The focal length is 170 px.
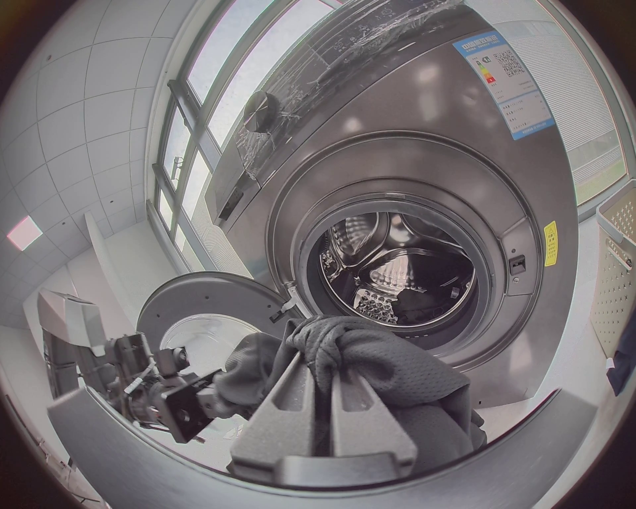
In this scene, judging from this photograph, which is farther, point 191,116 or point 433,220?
point 191,116

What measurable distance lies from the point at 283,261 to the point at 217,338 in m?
0.203

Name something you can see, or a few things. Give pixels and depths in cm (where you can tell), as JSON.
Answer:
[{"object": "open washing machine", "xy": [397, 153], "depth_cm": 15.8}, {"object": "dark garment", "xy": [401, 380]}]

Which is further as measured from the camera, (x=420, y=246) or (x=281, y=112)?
(x=420, y=246)

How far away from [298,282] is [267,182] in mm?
199

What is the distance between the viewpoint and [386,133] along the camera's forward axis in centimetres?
14.9

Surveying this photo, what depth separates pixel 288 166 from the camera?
0.224 metres

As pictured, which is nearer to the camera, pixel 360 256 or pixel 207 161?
pixel 360 256

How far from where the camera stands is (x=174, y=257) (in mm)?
3006

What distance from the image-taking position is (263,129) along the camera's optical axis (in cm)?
20.1

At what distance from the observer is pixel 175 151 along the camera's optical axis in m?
1.599

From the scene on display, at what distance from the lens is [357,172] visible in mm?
192

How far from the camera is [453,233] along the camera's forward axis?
0.533 feet

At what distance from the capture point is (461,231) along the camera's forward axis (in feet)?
0.514

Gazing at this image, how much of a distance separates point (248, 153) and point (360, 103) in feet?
0.590

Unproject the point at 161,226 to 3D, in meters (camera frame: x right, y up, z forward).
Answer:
(-3.371, 0.594, 2.877)

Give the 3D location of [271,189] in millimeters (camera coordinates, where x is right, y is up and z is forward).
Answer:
(-75, 102, 259)

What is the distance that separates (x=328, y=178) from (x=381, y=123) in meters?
0.093
